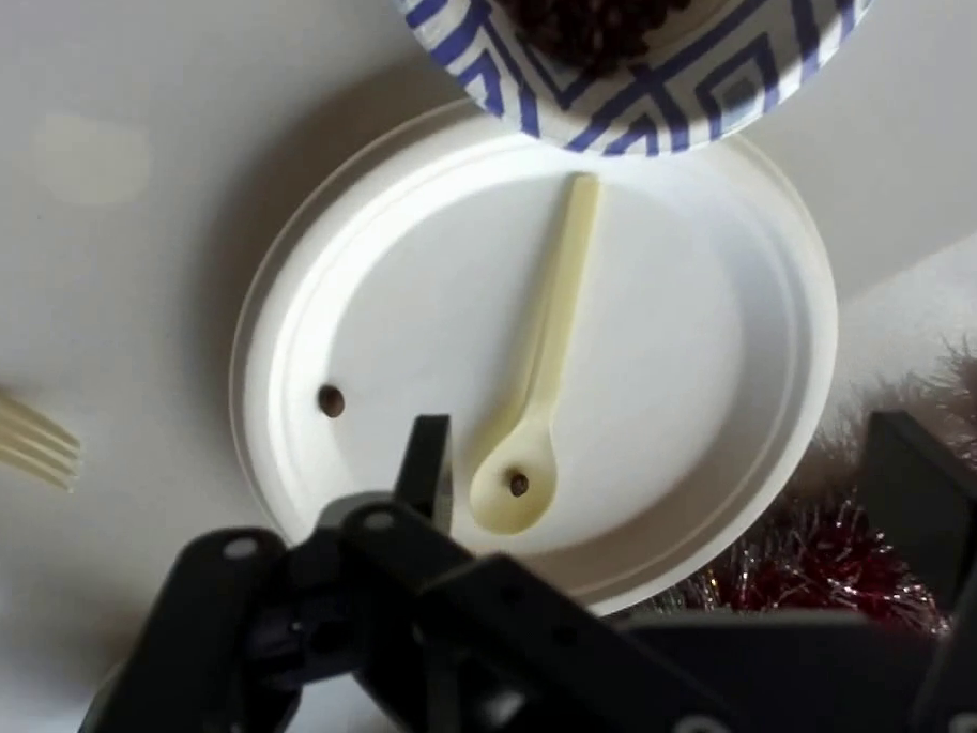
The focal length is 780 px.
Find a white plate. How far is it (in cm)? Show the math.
Pixel: (392, 290)
Endpoints: (254, 282), (820, 409)
Span in pixels = sqrt((820 - 254)**2 + (409 - 282)**2) = 580 px
Actual span ~ 21.4 cm
Depth = focal length * actual span / span in pixels = 780 * 21.4 / 580 = 28.8 cm
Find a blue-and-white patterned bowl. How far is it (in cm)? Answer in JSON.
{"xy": [738, 49], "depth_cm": 23.2}
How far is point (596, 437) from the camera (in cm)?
32.1
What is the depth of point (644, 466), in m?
0.332
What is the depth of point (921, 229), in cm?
30.8
